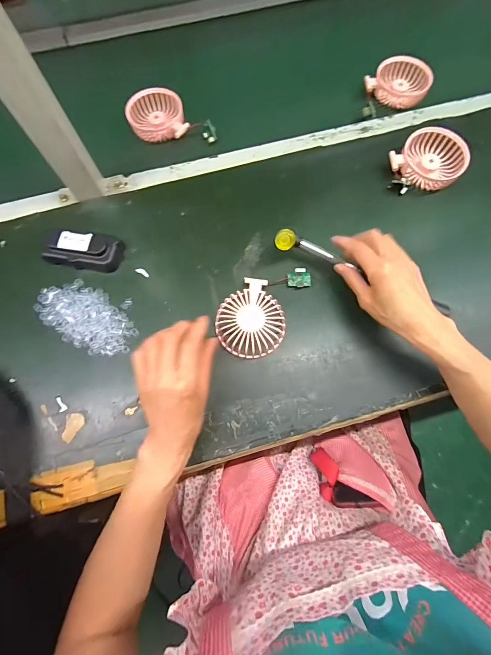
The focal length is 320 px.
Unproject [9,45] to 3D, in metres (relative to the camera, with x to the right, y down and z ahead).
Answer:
(-0.220, -0.263, 0.302)

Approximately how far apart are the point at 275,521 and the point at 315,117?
1.183m

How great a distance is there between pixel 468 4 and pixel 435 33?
0.252 ft

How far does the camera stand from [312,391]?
0.405 metres

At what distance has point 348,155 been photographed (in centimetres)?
47.6

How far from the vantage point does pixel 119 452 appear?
38.4 centimetres

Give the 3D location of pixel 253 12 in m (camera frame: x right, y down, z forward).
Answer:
(0.022, -0.850, 0.874)

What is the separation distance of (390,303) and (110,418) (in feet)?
1.167

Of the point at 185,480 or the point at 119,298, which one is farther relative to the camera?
the point at 185,480

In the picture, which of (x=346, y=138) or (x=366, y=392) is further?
(x=346, y=138)

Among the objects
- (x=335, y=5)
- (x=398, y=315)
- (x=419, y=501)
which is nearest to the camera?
(x=398, y=315)

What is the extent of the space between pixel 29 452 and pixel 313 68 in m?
1.210

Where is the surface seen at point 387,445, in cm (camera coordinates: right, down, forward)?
(23.1, 19.2, 52.6)

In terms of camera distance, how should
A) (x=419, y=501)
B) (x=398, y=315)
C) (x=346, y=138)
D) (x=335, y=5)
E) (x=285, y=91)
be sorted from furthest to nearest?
(x=285, y=91)
(x=335, y=5)
(x=346, y=138)
(x=419, y=501)
(x=398, y=315)

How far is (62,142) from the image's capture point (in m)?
0.391

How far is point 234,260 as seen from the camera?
0.454 meters

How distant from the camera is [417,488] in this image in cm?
48.2

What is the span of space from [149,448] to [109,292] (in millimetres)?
218

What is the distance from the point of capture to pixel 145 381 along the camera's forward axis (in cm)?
32.9

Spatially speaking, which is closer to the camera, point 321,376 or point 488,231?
point 321,376

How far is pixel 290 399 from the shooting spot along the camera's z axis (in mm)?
404

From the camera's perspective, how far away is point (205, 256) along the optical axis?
0.458 meters

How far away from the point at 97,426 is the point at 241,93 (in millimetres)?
1100
